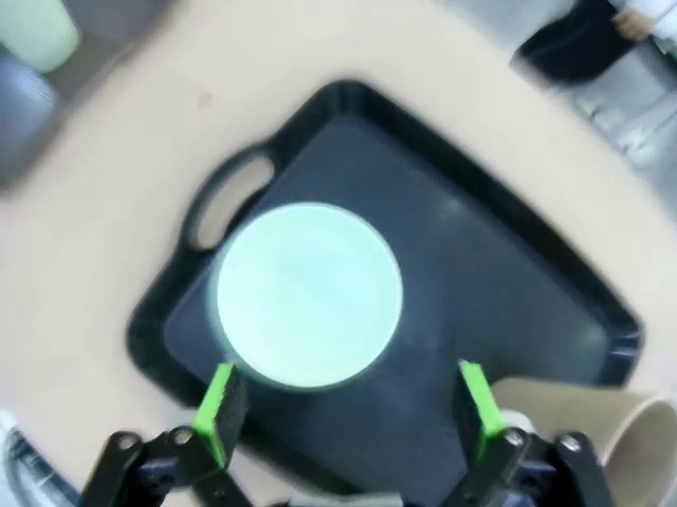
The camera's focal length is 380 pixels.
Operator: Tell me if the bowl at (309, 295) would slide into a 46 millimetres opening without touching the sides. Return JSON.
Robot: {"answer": false}
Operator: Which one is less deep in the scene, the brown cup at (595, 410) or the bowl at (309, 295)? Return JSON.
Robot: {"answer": "brown cup"}
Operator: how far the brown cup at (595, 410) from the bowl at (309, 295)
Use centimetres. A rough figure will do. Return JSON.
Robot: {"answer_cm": 18}
